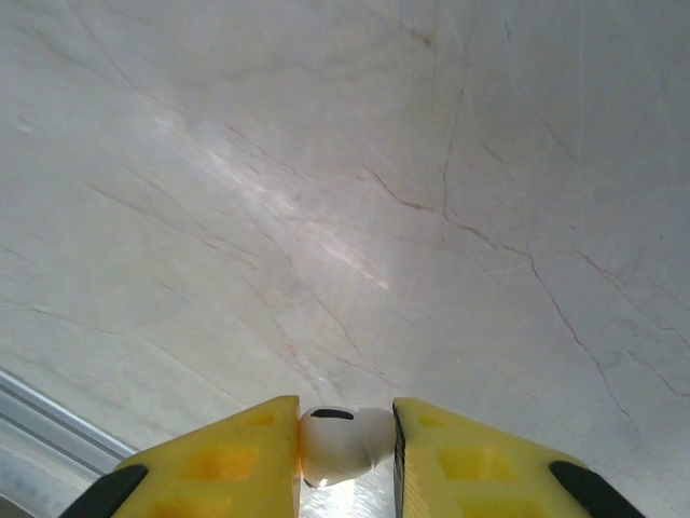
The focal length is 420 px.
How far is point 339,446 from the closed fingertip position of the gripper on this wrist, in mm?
11

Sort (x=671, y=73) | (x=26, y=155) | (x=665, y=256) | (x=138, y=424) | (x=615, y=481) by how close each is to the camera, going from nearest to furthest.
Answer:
(x=671, y=73)
(x=665, y=256)
(x=26, y=155)
(x=615, y=481)
(x=138, y=424)

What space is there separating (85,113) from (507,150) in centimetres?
15.8

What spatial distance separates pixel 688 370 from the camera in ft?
0.543

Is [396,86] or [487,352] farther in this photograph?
[487,352]

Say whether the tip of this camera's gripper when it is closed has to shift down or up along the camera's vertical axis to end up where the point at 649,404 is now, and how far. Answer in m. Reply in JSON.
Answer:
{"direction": "down", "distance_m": 0.025}

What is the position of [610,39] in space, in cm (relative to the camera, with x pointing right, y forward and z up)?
(7.8, 12.1, 6.4)

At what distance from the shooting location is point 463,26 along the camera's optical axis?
12.6 centimetres

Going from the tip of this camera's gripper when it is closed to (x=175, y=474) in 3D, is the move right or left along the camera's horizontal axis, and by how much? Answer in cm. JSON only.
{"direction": "left", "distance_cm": 2.6}

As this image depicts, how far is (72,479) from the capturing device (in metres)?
0.293

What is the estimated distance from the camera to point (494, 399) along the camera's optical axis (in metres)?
0.191

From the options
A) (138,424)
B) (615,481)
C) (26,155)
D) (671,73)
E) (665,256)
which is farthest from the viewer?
(138,424)

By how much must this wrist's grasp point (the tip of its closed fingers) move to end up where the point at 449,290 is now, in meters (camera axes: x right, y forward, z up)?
(0.042, 0.077, 0.023)

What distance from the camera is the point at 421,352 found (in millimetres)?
186

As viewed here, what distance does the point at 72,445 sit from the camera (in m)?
0.274

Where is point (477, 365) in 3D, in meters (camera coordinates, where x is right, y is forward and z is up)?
(0.060, 0.184, -0.046)

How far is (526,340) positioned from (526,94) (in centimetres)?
9.6

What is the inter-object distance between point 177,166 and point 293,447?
4.97 inches

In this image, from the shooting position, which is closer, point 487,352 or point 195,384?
point 487,352

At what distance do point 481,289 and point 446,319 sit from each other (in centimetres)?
2.0

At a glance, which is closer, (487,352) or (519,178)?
(519,178)

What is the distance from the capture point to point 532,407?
0.620ft

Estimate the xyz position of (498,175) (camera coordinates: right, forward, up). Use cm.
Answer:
(5.4, 14.5, 2.9)

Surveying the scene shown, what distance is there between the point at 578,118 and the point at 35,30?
7.48 inches

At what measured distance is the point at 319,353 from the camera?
0.650ft

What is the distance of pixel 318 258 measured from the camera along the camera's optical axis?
0.174m

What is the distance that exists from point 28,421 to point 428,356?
263 millimetres
